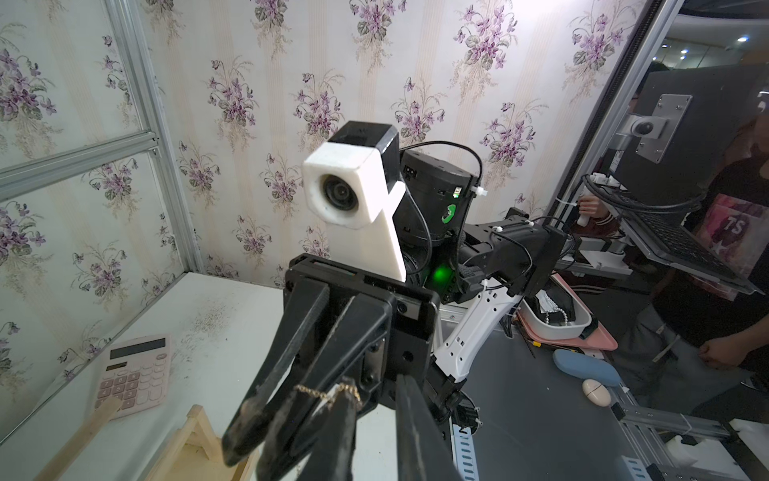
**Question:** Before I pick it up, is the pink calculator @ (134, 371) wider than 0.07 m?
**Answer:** Yes

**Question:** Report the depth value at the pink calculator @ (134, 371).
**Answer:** Its depth is about 0.567 m.

